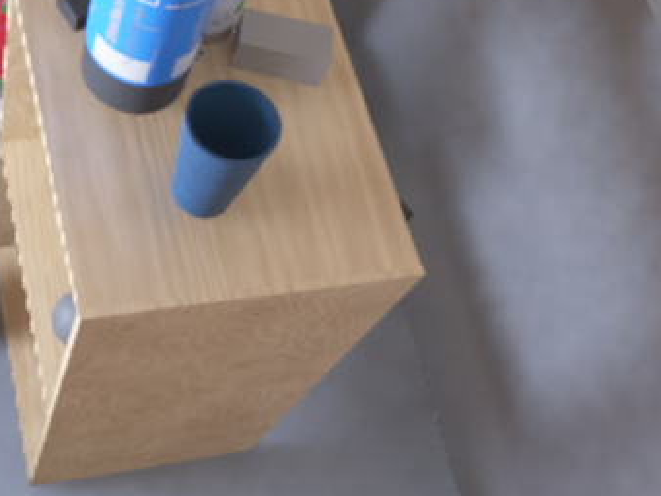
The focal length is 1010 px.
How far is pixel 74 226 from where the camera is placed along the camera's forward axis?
2.411 ft

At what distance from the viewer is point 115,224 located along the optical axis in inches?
29.42

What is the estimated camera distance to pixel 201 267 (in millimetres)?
755

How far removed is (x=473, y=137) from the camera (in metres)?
1.341

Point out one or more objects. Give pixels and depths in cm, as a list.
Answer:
- block [282,47]: 83.1 cm

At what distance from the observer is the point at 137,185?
0.768 meters

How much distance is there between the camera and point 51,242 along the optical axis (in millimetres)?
1002
